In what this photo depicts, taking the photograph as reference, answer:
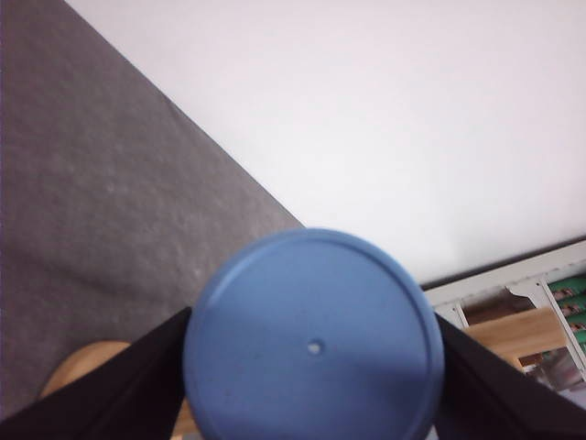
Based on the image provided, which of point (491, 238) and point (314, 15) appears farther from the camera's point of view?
point (491, 238)

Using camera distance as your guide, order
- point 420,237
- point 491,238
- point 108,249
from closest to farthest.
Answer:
point 108,249
point 420,237
point 491,238

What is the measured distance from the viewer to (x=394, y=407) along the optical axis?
0.092m

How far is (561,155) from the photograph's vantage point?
98.6cm

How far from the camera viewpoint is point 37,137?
1.265 ft

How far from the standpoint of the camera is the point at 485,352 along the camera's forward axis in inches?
3.85

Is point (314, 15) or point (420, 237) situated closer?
point (314, 15)

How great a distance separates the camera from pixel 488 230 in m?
1.267

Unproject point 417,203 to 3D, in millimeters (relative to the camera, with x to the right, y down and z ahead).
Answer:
(283, -41, 1050)

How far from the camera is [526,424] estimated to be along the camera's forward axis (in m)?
0.071

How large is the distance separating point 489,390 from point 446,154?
0.880 m

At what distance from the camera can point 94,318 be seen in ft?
1.223

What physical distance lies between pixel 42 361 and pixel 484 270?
150.4 cm

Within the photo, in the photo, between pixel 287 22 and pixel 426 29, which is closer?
pixel 287 22

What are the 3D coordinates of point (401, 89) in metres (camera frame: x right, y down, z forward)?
(0.166, -0.224, 0.718)

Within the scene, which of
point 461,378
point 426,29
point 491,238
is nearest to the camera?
point 461,378

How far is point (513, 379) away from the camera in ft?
0.279

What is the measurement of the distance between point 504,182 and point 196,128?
761 mm

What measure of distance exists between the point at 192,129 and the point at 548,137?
2.477 feet

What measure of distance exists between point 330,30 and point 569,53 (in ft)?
1.432

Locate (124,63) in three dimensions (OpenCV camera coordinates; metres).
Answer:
(-0.245, -0.211, 0.567)

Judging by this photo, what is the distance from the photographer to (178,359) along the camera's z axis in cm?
10.6

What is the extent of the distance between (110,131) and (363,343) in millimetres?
477
